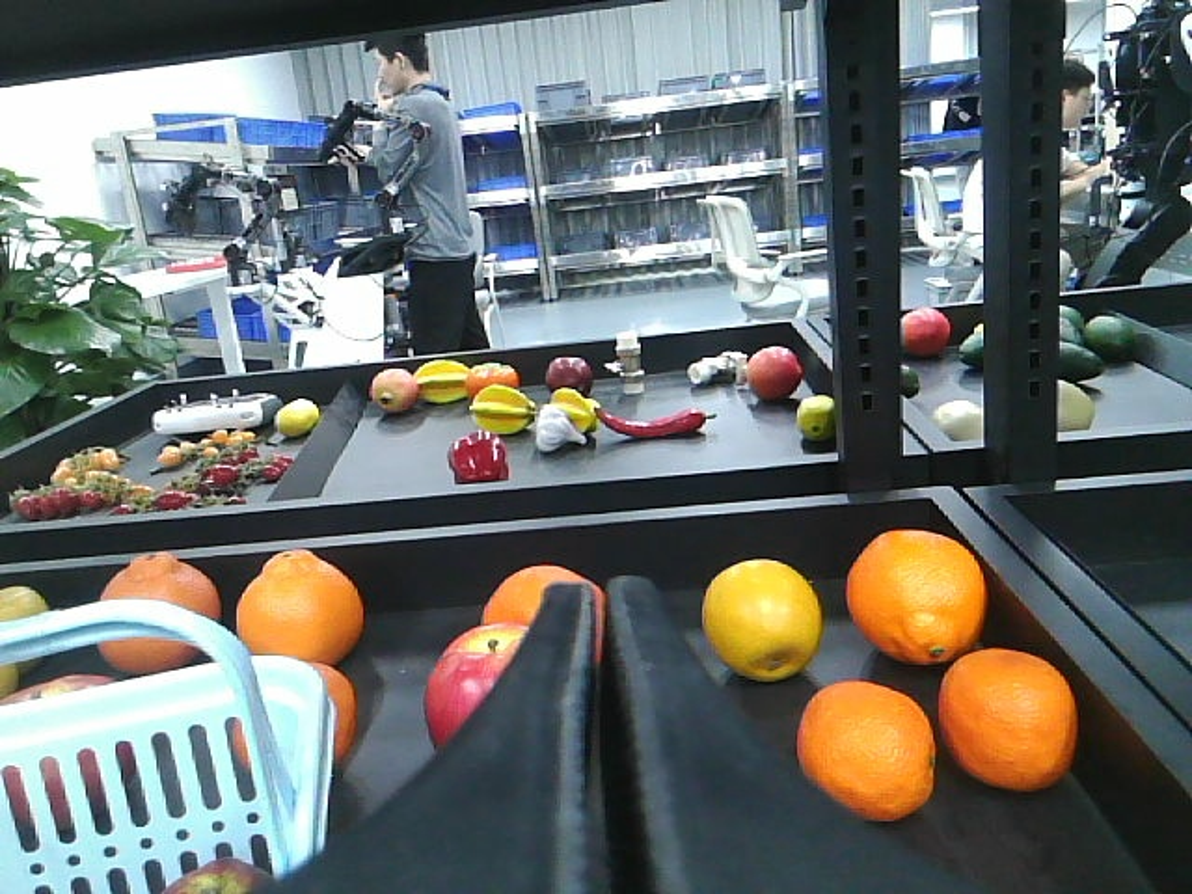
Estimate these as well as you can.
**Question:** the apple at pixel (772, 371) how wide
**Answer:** Edge to edge, the apple at pixel (772, 371) spans 7.4 centimetres.

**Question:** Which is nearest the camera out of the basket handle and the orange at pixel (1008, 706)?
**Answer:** Between the orange at pixel (1008, 706) and the basket handle, the nearer to the camera turns out to be the basket handle.

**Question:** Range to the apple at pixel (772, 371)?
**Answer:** Judging by eye, the apple at pixel (772, 371) is 129.9 centimetres from the camera.

